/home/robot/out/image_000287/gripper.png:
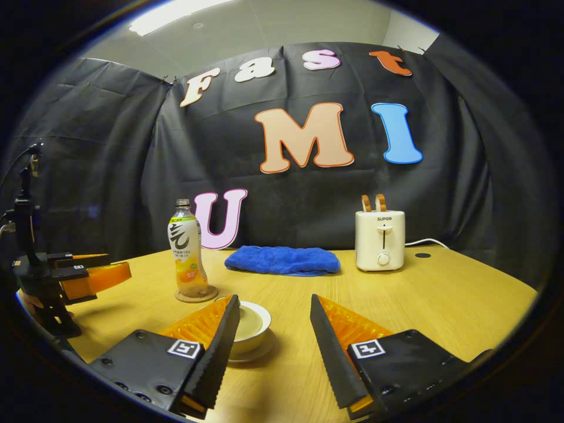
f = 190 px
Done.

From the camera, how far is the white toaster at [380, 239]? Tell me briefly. It's 390 millimeters away.
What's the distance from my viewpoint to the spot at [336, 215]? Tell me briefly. Looks like 672 millimeters.
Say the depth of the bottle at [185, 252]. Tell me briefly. 292 millimeters from the camera.
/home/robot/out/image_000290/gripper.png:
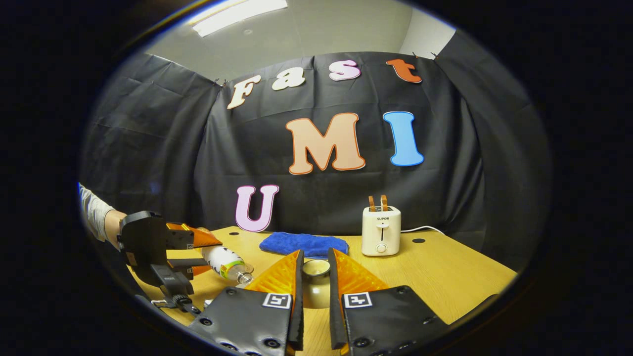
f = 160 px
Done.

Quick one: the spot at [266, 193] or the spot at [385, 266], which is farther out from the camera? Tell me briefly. The spot at [266, 193] is farther.
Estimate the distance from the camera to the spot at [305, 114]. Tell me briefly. Looks like 787 millimeters.
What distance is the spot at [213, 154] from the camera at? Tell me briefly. About 953 millimeters from the camera.
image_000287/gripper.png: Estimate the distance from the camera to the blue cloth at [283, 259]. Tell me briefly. The camera is 502 millimeters from the blue cloth at [283, 259].
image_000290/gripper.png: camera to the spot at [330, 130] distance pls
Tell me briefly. 735 millimeters or so.
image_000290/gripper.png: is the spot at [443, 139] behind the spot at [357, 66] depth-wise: no
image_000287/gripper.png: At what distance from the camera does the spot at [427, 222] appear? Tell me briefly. Somewhere near 535 millimeters.
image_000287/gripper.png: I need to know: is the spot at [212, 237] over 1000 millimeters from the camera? no
